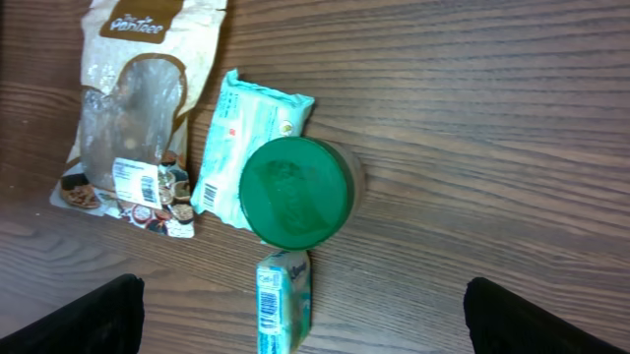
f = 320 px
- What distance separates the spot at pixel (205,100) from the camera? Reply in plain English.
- That's 28.9 centimetres.
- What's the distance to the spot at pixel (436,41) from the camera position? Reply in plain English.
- The depth is 23.3 centimetres.
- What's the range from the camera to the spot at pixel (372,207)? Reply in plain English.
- Looks like 25.1 centimetres.
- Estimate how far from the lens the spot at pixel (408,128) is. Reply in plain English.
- Depth: 24.1 centimetres.
